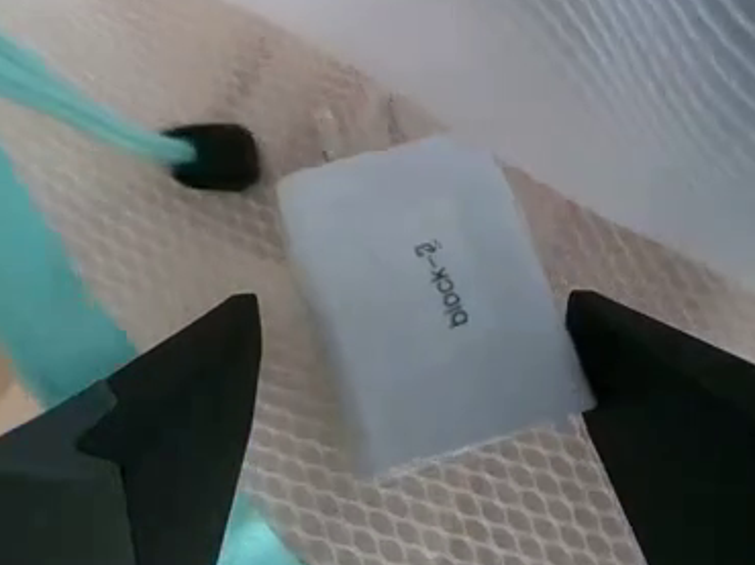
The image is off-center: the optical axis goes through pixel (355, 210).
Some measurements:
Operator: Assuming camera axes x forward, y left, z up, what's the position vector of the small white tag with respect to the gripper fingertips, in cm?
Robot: [-0.9, -0.2, 0.5]
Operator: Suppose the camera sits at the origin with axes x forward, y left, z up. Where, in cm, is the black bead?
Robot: [12.1, 2.6, 1.0]
